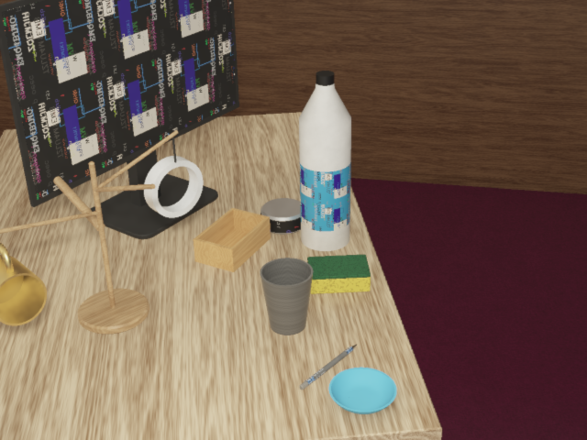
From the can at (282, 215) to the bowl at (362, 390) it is 46 centimeters.
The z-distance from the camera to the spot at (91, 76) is 142 centimeters.
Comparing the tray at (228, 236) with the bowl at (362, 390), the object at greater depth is the tray.
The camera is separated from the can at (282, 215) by 153 centimeters.
